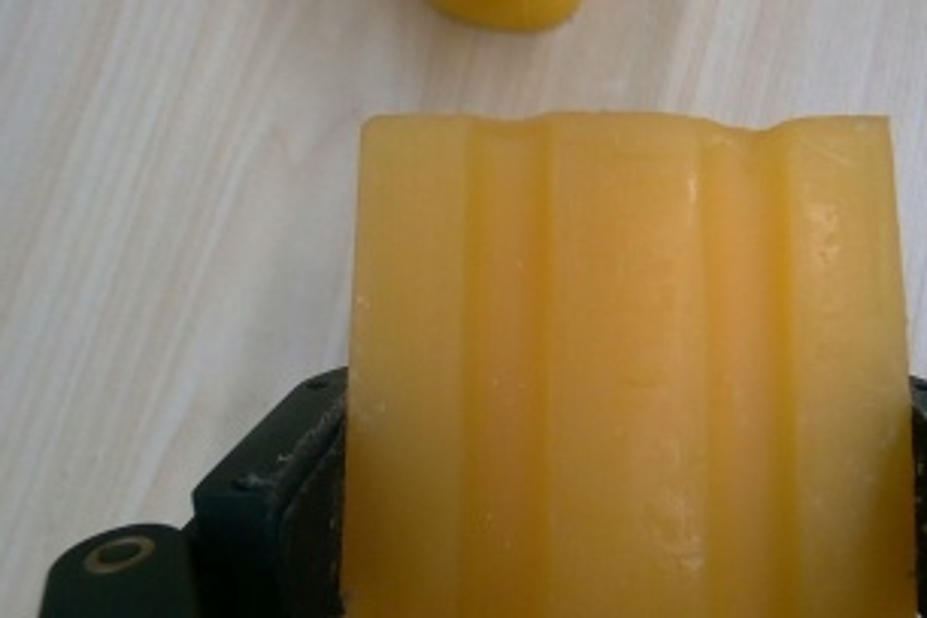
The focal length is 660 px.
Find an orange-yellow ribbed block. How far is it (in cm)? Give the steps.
Position in the image: (631, 531)
Endpoints: (349, 421), (907, 421)
Apparent span = 907 − 349 = 558 px
Physical span ≈ 6.6 cm
Depth = focal length × physical span ÷ apparent span = 660 × 6.6 ÷ 558 = 7.8 cm
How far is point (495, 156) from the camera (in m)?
0.08
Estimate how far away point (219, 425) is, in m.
0.17
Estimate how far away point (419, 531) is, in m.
0.08
